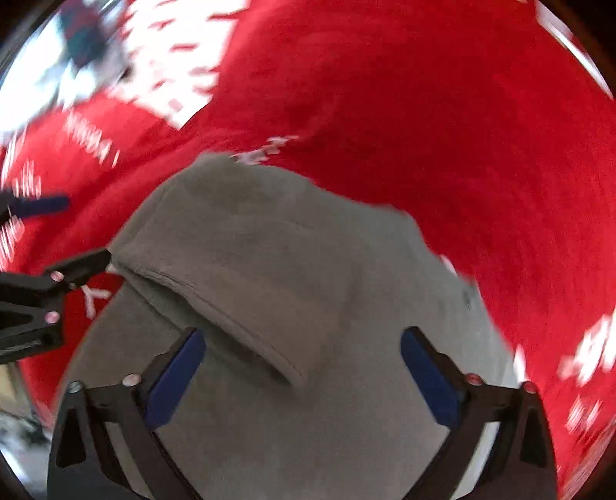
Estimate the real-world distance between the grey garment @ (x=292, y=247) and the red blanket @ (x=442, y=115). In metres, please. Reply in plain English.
The grey garment @ (x=292, y=247) and the red blanket @ (x=442, y=115) are 0.167 m apart.

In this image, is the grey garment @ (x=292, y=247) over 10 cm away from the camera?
Yes.

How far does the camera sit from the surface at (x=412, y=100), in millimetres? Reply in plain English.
From where the picture was taken, the surface at (x=412, y=100) is about 141 mm away.

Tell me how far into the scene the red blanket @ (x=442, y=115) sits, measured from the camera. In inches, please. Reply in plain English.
The red blanket @ (x=442, y=115) sits 5.3 in from the camera.

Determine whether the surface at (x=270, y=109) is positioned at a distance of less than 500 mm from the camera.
Yes.

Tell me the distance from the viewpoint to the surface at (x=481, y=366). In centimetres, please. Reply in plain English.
The z-distance from the camera to the surface at (x=481, y=366) is 17.6 cm.

